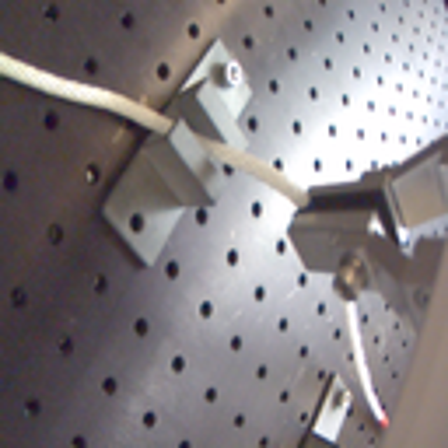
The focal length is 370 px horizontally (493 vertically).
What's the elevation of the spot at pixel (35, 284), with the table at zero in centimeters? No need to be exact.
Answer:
0 cm
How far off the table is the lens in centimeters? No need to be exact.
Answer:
15 cm
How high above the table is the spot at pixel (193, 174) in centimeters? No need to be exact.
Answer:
3 cm
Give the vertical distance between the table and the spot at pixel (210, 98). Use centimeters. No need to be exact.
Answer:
3 cm
